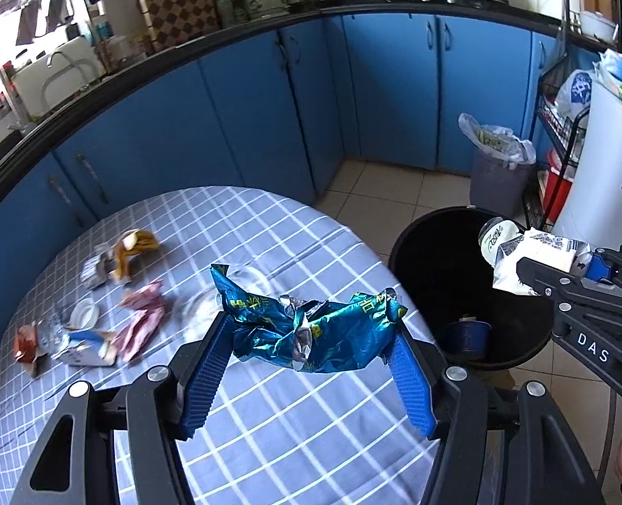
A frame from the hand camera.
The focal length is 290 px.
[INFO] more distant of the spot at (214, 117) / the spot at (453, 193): The spot at (453, 193).
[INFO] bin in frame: Yes.
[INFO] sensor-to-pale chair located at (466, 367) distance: No pale chair visible.
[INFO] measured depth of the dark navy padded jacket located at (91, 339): Dark navy padded jacket not visible.
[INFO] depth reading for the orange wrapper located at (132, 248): 25 cm.
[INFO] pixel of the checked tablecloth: (289, 454)
